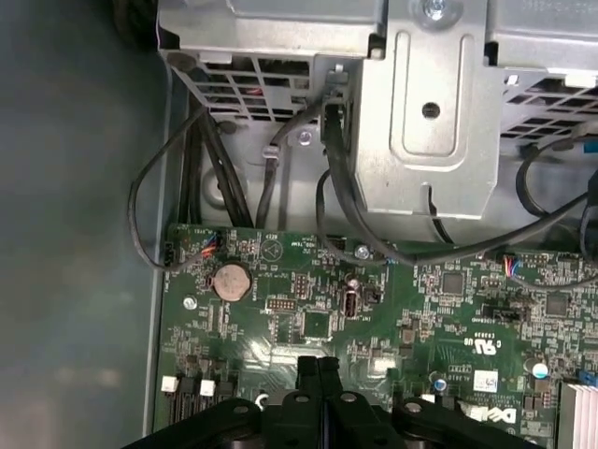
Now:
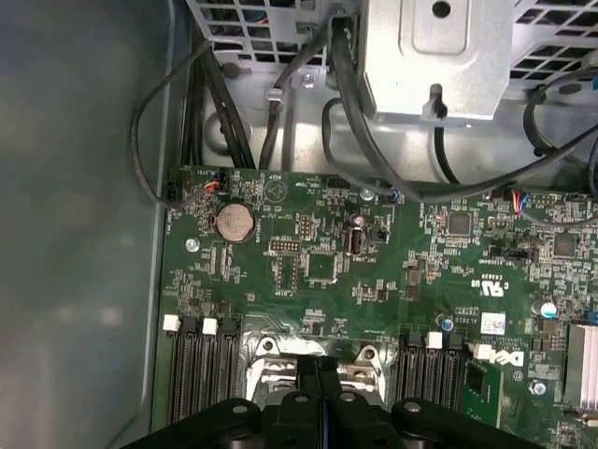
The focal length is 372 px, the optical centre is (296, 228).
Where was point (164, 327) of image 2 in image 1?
[163, 388]
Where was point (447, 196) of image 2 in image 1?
[440, 259]
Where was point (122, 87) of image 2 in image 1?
[120, 166]
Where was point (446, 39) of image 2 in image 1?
[435, 142]
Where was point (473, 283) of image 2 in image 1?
[466, 342]
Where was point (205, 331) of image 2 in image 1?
[202, 392]
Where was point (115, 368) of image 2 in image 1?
[114, 435]
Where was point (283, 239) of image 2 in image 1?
[279, 298]
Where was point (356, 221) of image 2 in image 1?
[350, 283]
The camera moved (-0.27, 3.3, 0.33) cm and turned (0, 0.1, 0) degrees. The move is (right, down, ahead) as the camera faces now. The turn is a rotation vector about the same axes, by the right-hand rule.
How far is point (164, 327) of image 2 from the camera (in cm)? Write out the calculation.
Same point in image 1: (163, 388)
Lens distortion: small
Corrected for the turn = (163, 388) rotated by (0, -0.1, 0) degrees = (162, 388)
Disparity in y = 388 - 327 = 61 px
Pixels from centre = 388 - 228 = 160 px
Depth = (focal length * move down - pixels from centre * move ahead) / disparity = (372 * 3.3 - 160 * 0.33) / 61 = (1227.6 - 52.8) / 61 = 1174.8 / 61 = 19.3 cm
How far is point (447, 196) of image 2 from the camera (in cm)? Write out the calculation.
Same point in image 1: (440, 259)
Lens distortion: small
Corrected for the turn = (440, 259) rotated by (0, -0.1, 0) degrees = (439, 259)
Disparity in y = 259 - 196 = 63 px
Pixels from centre = 259 - 228 = 31 px
Depth = (focal length * move down - pixels from centre * move ahead) / disparity = (372 * 3.3 - 31 * 0.33) / 63 = (1227.6 - 10.23) / 63 = 1217.37 / 63 = 19.3 cm
